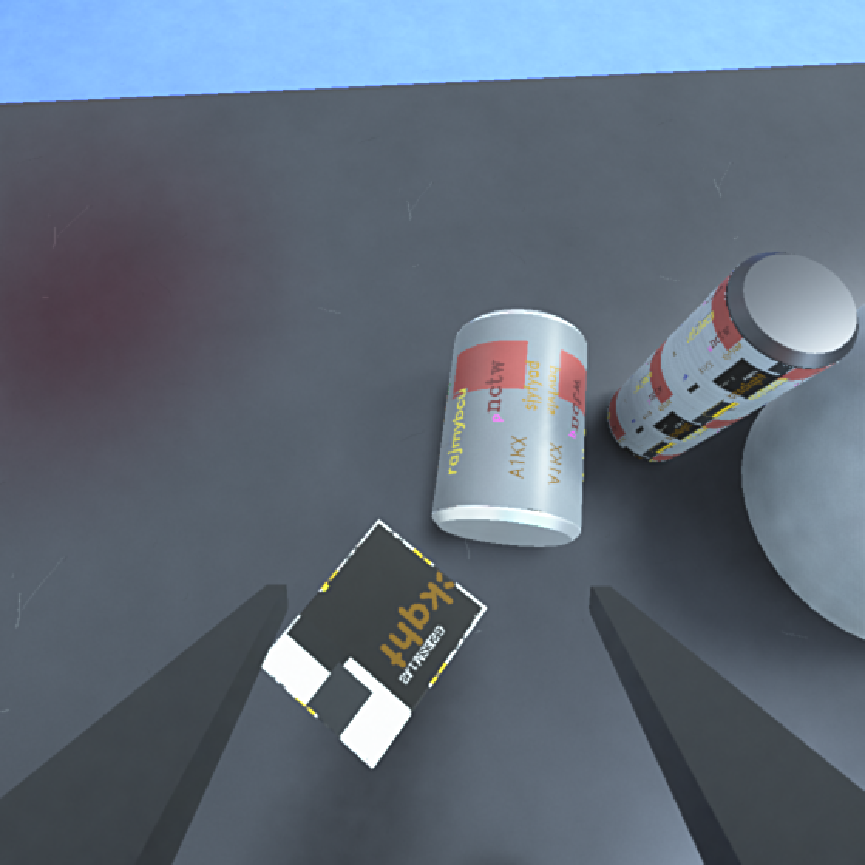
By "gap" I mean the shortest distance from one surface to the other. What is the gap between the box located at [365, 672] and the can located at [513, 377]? About 2 cm
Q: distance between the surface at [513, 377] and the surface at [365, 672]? About 14 cm
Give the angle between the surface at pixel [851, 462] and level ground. About 84°
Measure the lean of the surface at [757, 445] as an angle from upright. About 14°
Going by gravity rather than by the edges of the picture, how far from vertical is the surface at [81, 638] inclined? About 90°
